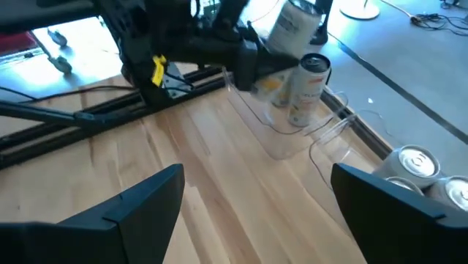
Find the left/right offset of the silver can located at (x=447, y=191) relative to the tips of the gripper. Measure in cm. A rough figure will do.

27 to the right

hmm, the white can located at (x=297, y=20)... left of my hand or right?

right

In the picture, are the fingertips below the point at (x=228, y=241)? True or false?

false

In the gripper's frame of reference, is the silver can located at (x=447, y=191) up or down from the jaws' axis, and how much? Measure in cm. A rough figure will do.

13 down

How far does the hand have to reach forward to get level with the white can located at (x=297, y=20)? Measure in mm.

264

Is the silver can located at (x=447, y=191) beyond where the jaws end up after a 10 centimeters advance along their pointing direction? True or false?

true

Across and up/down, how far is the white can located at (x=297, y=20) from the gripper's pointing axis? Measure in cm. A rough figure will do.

7 to the right, then 8 up

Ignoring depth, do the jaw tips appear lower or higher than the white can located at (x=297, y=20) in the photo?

lower

